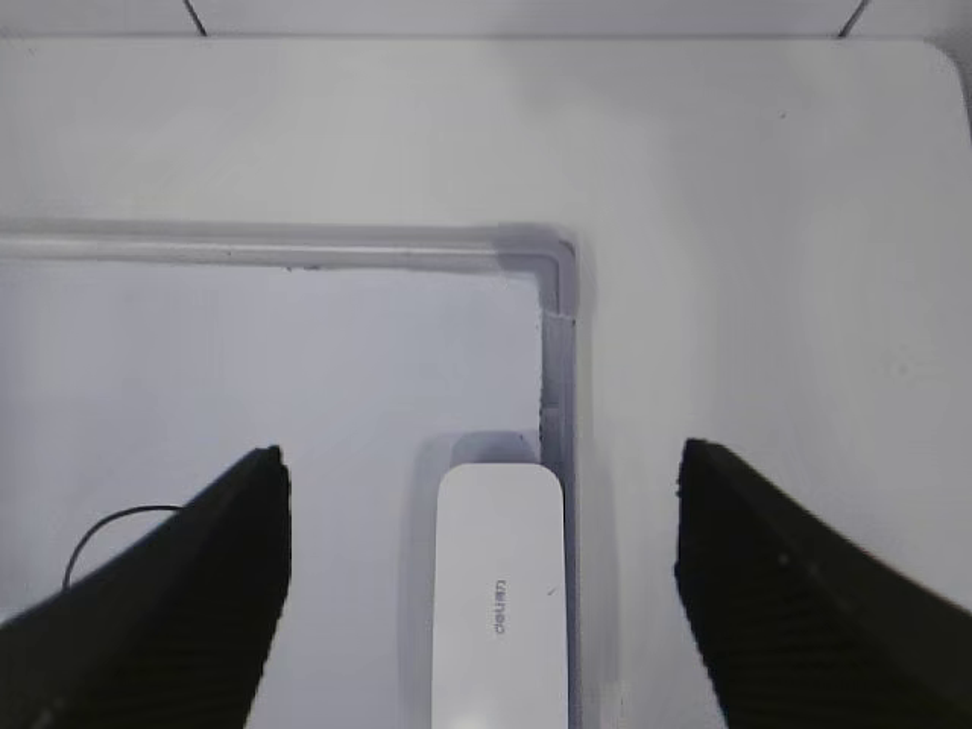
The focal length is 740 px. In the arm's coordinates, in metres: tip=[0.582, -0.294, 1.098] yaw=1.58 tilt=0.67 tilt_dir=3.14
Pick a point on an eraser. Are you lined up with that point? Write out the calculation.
Eraser: pixel (500, 590)
Going straight down, the gripper lands at: (468, 513)
Error right in the picture ≈ 0.016 m
Error up in the picture ≈ -0.038 m
Picture right, in the arm's axes = (cos(yaw), sin(yaw)) = (cos(1.58), sin(1.58)) = (-0.009, 1.000)
Picture up, in the arm's axes = (-sin(yaw), cos(yaw)) = (-1.000, -0.009)
Move = error right × picture right + error up × picture up = 0.016 × (-0.009, 1.000) + (-0.038) × (-1.000, -0.009) = (0.038, 0.016) m
New position = tip + move = (0.582, -0.294) + (0.038, 0.016) = (0.620, -0.278) m
Length of the move = √(0.038² + 0.016²) = 0.041 m
Lined up (within 0.02 m)? 0.041 ≥ 0.02, so no
